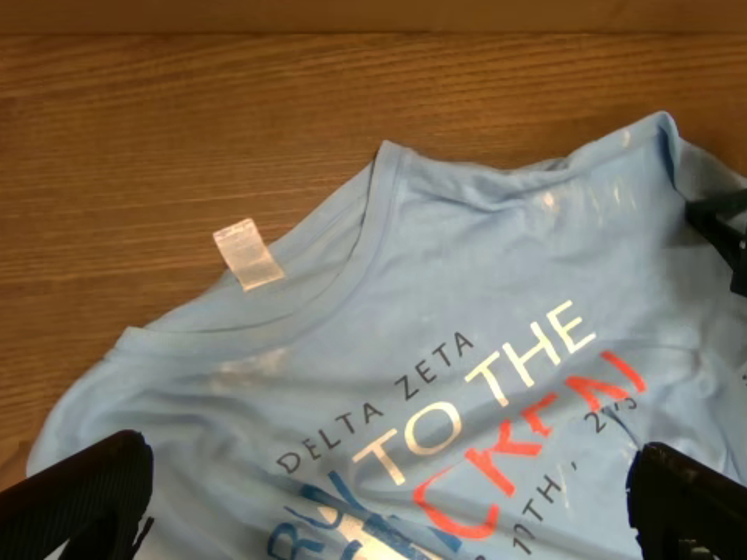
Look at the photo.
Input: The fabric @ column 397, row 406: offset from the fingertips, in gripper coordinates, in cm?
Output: right: 0.3 cm, down: 13.9 cm, forward: 18.1 cm
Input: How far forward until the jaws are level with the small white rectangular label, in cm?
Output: 23.0 cm
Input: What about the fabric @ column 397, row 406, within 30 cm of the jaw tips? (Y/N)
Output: Y
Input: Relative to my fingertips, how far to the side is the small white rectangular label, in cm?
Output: left: 9.7 cm
